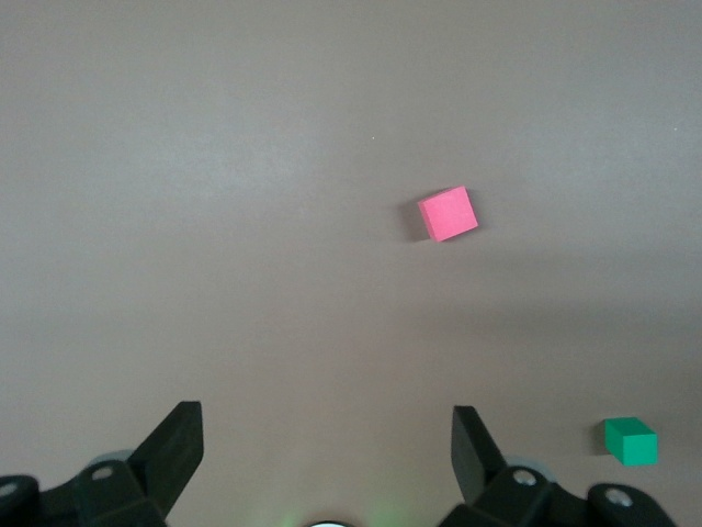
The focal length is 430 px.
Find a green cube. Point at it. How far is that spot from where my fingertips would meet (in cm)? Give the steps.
Where the fingertips would meet: at (327, 429), depth ≈ 16.4 cm
Green cube: at (630, 439), depth ≈ 62.9 cm
Forward = object depth − fingertip depth = 62.9 − 16.4 = 46.5 cm
Right of the fingertips ≈ 42.2 cm
Down from the fingertips ≈ 19.3 cm
Distance = √(forward² + right² + down²) = √(46.5² + 42.2² + 19.3²) = 65.7 cm
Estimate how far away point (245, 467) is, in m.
0.706
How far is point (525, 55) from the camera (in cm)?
59.6
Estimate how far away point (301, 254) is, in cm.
64.8
